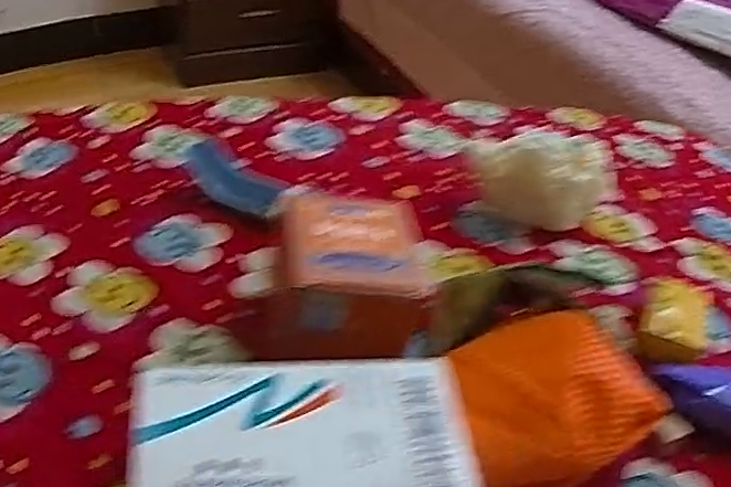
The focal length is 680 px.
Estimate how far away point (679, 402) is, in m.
0.23
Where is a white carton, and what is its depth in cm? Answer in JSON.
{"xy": [302, 443], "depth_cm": 17.5}
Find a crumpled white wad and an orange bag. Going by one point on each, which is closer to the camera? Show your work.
Crumpled white wad: at (539, 178), depth ≈ 29.7 cm
Orange bag: at (544, 410), depth ≈ 19.7 cm
Comparison: 19.7 < 29.7
Closer: orange bag
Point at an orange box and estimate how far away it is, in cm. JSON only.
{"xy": [351, 272], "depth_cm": 21.4}
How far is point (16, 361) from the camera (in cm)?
22.6
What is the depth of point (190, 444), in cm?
16.9
